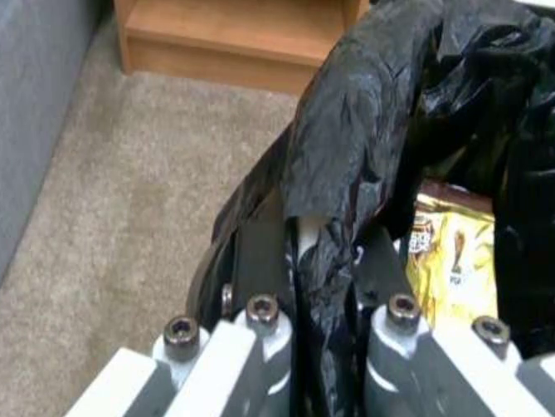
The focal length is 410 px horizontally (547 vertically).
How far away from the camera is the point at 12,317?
43.9 centimetres

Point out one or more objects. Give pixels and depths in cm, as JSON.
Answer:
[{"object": "wrinkly black bag", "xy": [402, 85], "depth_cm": 12.7}, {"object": "gold-brown wrapper", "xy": [452, 258], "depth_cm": 23.1}]

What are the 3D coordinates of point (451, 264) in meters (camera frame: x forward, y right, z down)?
(0.230, 0.098, 0.024)

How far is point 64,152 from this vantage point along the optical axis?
57.7 centimetres

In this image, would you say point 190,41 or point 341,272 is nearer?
point 341,272

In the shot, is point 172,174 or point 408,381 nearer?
point 408,381

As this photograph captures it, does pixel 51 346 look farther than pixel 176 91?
No

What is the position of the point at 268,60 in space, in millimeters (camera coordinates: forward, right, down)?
(680, -15, -185)

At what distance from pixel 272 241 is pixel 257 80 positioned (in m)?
0.619

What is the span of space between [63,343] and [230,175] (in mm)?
275

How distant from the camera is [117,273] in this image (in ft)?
1.604

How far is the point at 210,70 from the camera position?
0.694m

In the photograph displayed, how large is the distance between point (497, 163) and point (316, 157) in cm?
14.6

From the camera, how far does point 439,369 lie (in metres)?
0.079

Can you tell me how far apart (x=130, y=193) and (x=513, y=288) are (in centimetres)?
46.8

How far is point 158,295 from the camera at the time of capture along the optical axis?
48.2 cm

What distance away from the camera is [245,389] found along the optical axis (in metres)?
0.078

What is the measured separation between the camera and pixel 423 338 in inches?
3.31
